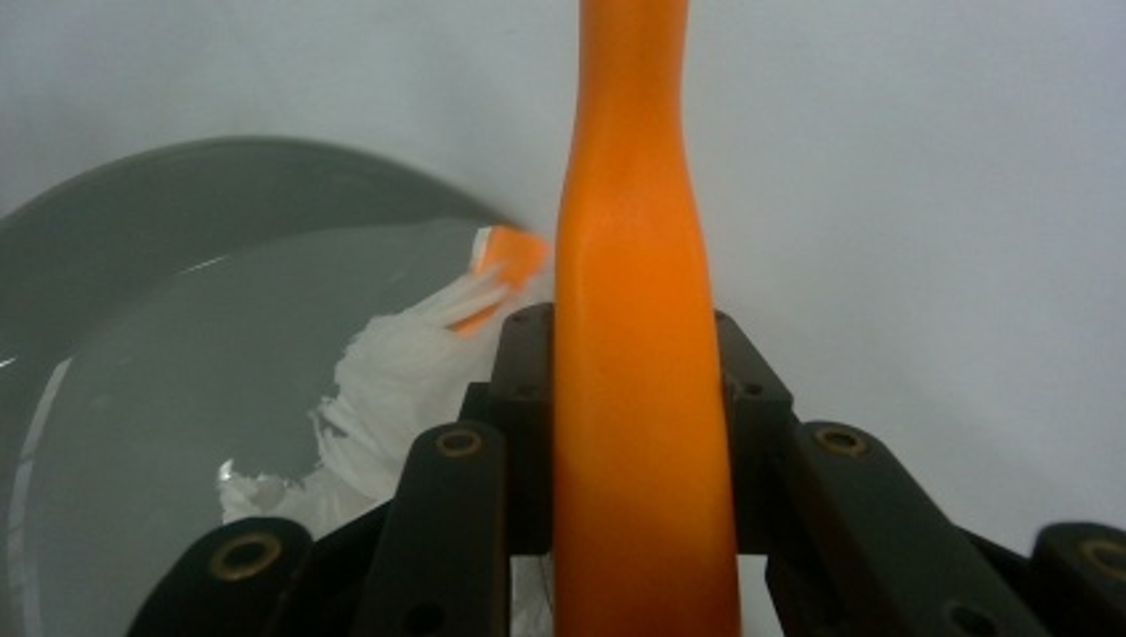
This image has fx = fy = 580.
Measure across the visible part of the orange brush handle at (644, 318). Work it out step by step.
Real size ≈ 2.2 cm
Edges: (559, 318), (713, 318)
Size in pixels = 713 - 559 = 154 px
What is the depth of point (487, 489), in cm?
6.3
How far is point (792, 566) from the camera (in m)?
0.07
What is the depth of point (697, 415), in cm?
7.6
